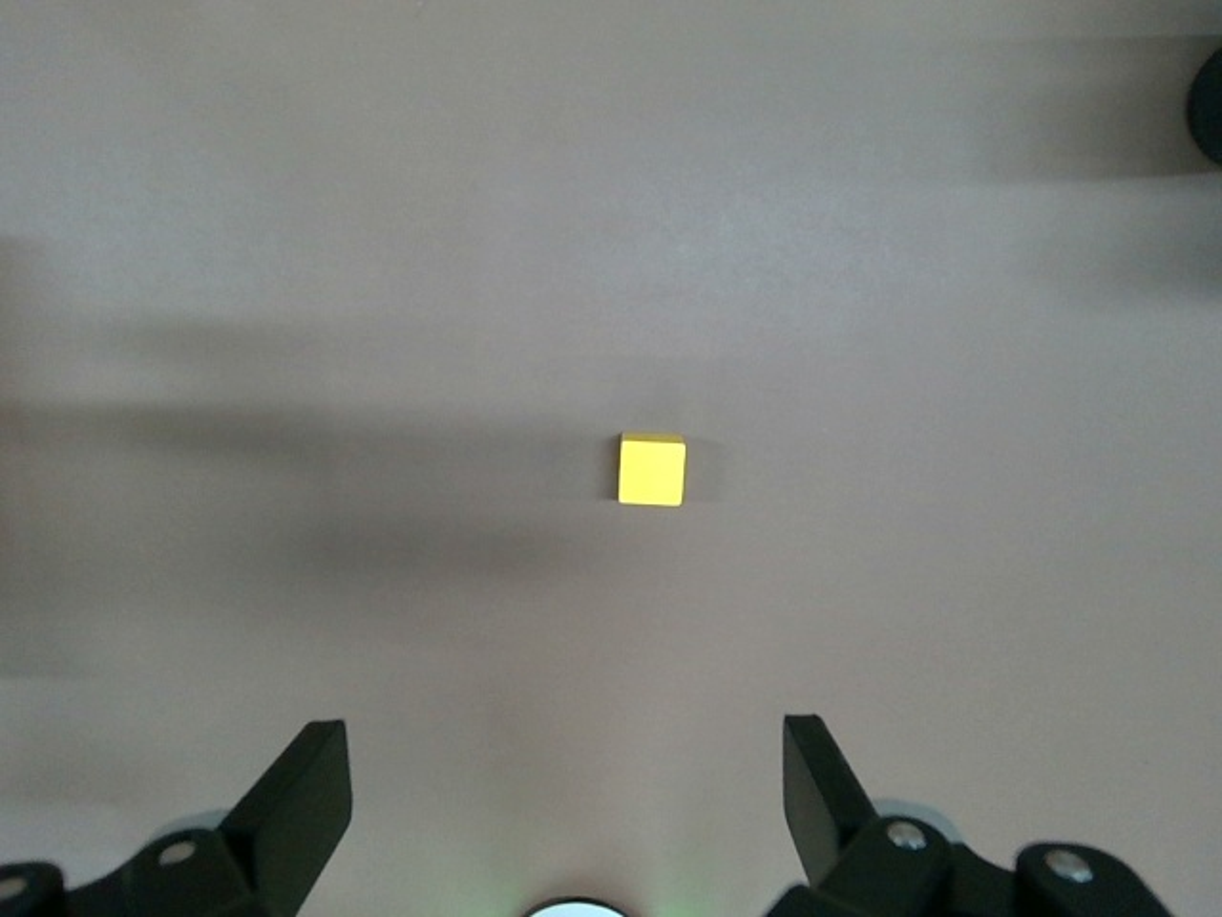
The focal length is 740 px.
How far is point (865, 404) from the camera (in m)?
0.600
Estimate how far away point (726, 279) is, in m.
0.584
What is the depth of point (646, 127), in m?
0.563
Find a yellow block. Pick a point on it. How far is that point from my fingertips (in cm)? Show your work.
Where the fingertips would meet: at (567, 730), depth ~ 16.4 cm
Yellow block: at (652, 459), depth ~ 56.7 cm
Ahead = object depth - fingertip depth = 56.7 - 16.4 = 40.3 cm
Right of the fingertips ~ 3.9 cm
Down from the fingertips ~ -6.1 cm
Distance = sqrt(ahead**2 + right**2 + down**2) = sqrt(40.3**2 + 3.9**2 + (-6.1)**2) = 40.9 cm
